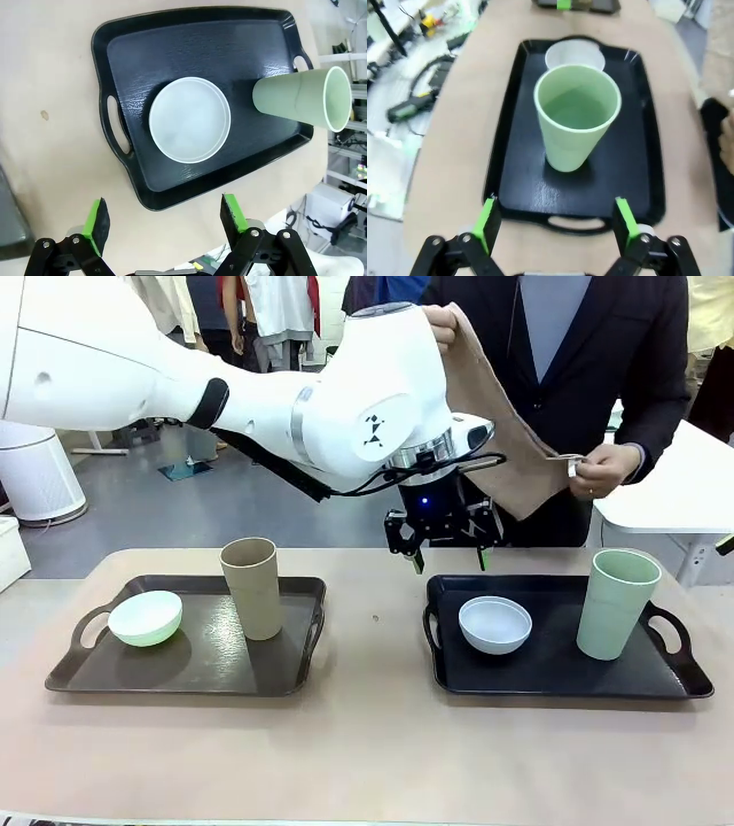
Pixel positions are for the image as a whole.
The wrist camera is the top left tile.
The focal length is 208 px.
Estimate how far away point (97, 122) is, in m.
0.287
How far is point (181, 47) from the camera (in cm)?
30.0
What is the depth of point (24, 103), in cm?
24.3
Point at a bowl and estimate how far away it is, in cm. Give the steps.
Location: (189, 128)
Edge pixels: (189, 77), (189, 163)
Apparent size = 163 - 77 = 86 px
Physical size ≈ 11.4 cm
Depth = focal length * physical size / apparent size = 208 * 11.4 / 86 = 27.6 cm
